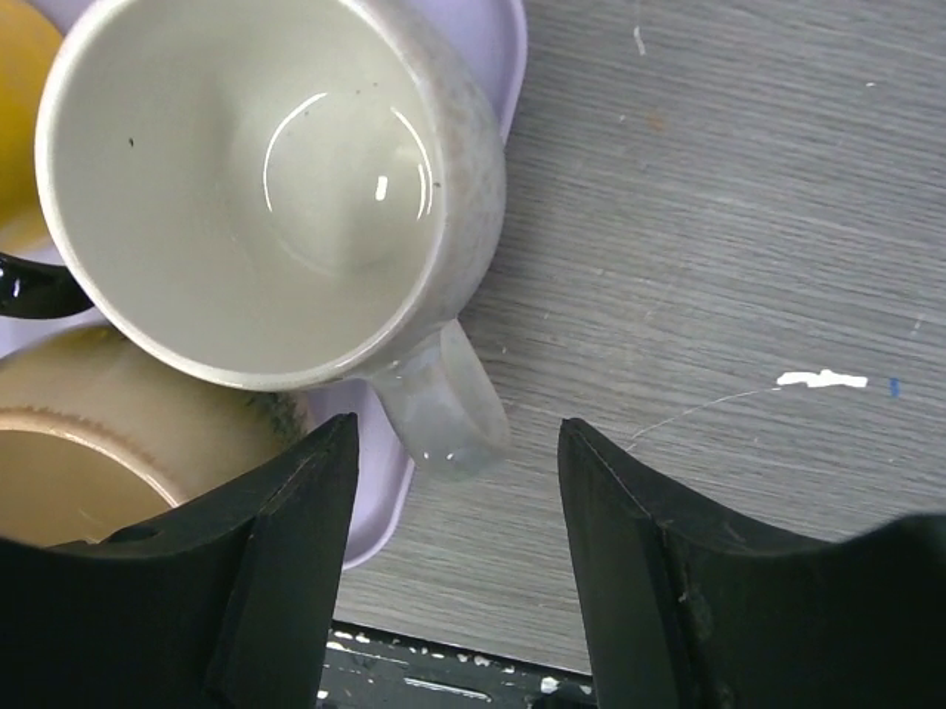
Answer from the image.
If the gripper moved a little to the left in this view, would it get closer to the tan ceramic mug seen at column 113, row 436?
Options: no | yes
yes

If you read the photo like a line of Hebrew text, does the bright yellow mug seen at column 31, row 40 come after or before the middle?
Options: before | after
after

